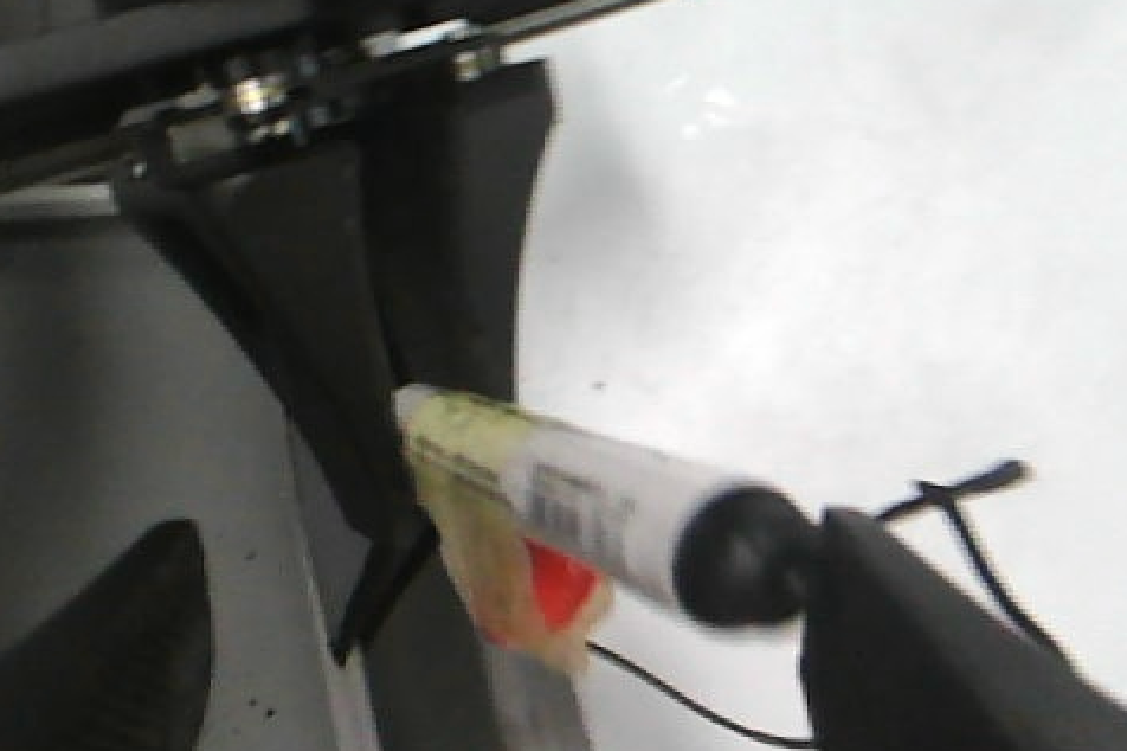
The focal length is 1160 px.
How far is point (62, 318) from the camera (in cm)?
132.2
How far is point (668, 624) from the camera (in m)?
0.275
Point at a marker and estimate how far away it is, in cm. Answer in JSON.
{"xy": [699, 536], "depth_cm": 10.8}
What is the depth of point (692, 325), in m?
0.295
